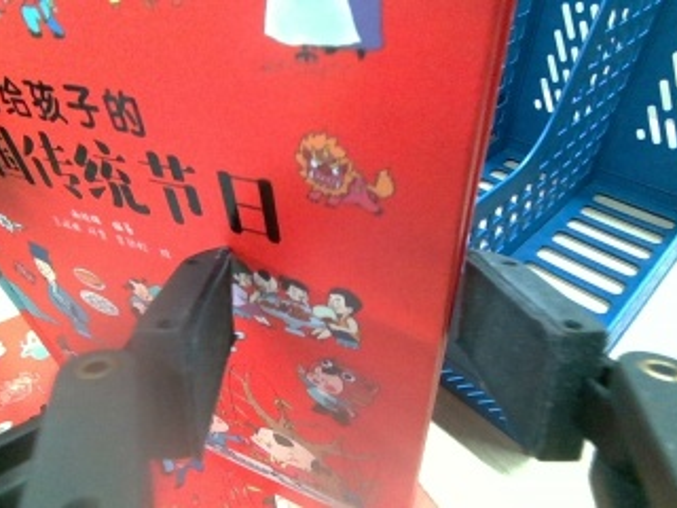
Tell me the distance from the camera to pixel <189, 312>. I need it in centimetres. Answer in a sentence.
=> That's 7.4 centimetres.
I need the actual distance from pixel <32, 259> to pixel <189, 312>, not the on-screen one. I need it in centimetres. Tell me briefly.
=> approx 13.2 centimetres
Quick one: pixel <32, 259> nearer the lens than pixel <174, 327>?
=> No
How far away from the viewer does pixel <250, 257> sit (centimetres)? Answer in a sentence.
=> It's roughly 9.8 centimetres from the lens.
Pixel <66, 26> — depth (centimetres)? Tell me briefly.
=> About 7.9 centimetres.
Checking: how far is pixel <398, 456> from my camera right now (centimetres)? Answer in a sentence.
=> Pixel <398, 456> sits about 13.4 centimetres away.
